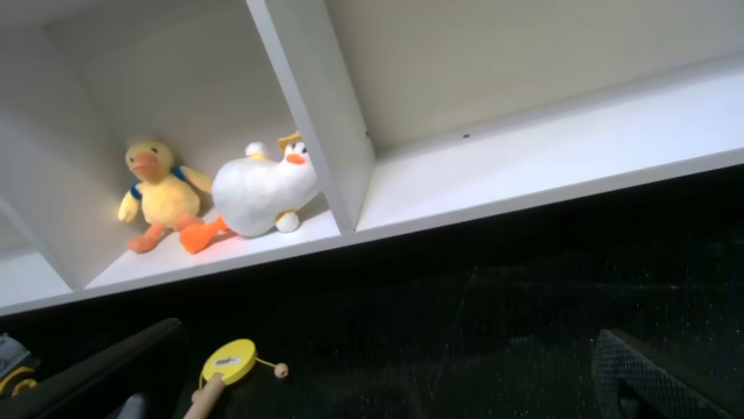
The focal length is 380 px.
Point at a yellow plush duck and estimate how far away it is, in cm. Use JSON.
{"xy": [166, 196], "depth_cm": 44.6}
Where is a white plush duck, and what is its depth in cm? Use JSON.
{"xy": [264, 187], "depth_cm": 34.2}
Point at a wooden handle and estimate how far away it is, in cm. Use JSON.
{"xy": [207, 397], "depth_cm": 31.4}
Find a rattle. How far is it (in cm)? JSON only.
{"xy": [230, 361], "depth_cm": 35.1}
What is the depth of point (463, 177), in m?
0.348
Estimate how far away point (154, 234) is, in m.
0.444
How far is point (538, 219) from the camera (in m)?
0.407
